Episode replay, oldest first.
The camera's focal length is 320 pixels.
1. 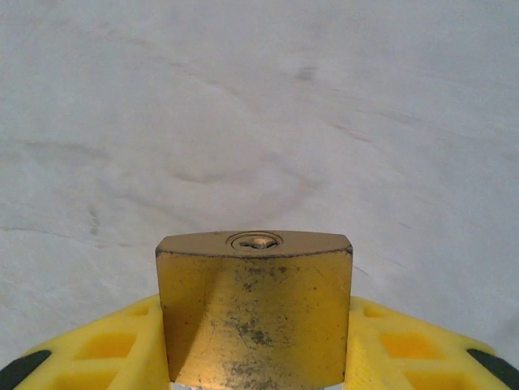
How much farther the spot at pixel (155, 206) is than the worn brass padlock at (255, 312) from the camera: 7 cm.
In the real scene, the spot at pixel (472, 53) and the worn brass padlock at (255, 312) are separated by 17 cm, point to point.
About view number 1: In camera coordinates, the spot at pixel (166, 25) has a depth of 13 cm.
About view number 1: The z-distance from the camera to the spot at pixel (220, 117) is 14 cm.
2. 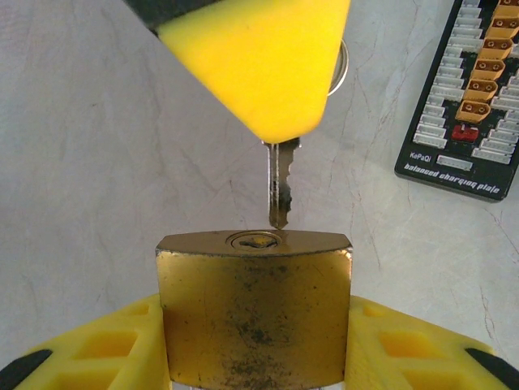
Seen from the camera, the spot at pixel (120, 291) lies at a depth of 33 cm.
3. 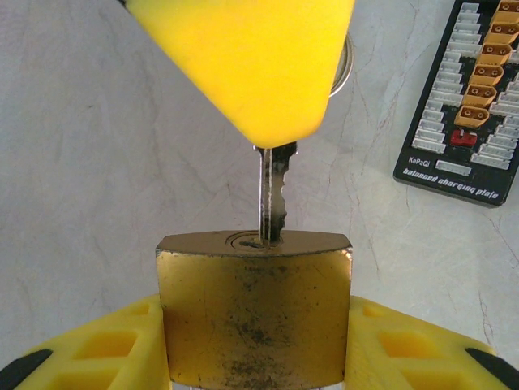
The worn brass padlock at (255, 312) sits 7 cm from the camera.
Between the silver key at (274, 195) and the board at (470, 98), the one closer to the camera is the silver key.
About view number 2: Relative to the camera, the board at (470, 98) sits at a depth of 21 cm.
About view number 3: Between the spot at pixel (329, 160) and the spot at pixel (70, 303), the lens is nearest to the spot at pixel (329, 160).
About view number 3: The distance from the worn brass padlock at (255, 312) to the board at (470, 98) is 21 cm.
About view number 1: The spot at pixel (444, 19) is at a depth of 15 cm.
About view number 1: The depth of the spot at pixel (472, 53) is 16 cm.
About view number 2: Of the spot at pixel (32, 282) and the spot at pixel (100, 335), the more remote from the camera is the spot at pixel (32, 282).
